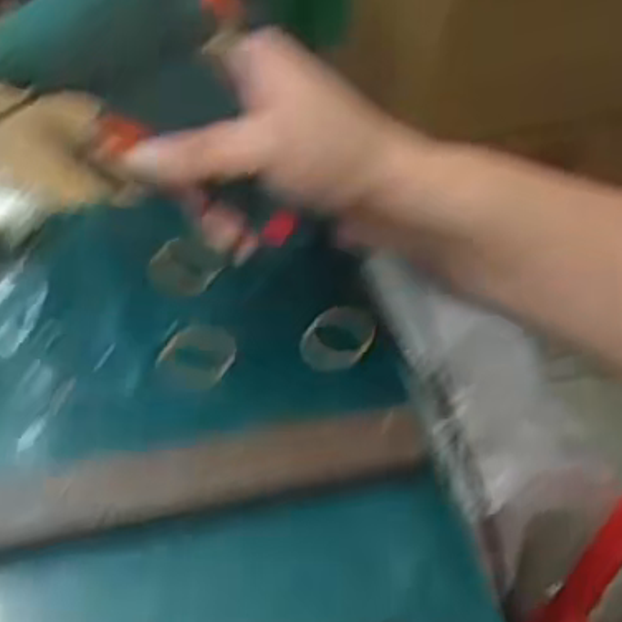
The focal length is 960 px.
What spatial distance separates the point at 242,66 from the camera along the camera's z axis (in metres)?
0.392

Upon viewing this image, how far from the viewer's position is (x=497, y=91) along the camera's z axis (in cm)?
139.5

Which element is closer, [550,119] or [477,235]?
[477,235]

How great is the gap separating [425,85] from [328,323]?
893mm

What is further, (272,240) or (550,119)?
(550,119)

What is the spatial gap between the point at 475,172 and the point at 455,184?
11 millimetres

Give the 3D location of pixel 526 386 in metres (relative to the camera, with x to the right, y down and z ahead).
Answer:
(0.202, 0.071, 0.897)

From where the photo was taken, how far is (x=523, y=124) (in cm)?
147.9

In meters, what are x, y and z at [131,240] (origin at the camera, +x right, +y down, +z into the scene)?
(-0.094, -0.037, 0.508)

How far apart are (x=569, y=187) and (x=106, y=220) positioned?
24.2cm

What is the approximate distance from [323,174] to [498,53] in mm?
1025

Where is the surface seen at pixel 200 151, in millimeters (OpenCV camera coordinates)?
(-43, -63, 386)

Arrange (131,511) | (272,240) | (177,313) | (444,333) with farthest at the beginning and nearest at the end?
(444,333), (177,313), (272,240), (131,511)

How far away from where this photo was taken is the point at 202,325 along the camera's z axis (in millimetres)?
476

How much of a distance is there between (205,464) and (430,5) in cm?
91.3

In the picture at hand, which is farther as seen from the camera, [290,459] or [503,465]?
[503,465]

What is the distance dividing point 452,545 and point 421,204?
0.470 ft

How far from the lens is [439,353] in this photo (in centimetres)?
81.9

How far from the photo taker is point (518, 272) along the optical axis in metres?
0.427

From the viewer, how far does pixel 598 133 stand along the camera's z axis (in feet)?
5.140

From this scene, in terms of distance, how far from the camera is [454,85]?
1334 mm

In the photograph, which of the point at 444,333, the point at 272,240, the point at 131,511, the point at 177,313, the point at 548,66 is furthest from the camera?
the point at 548,66

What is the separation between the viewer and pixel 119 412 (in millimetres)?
437
